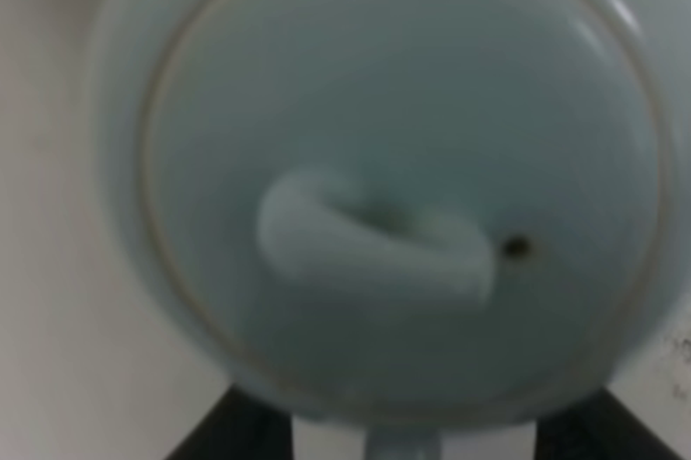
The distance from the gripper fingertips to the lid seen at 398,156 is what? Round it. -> The straight-line distance between the gripper tips and the lid seen at 398,156 is 6 centimeters.
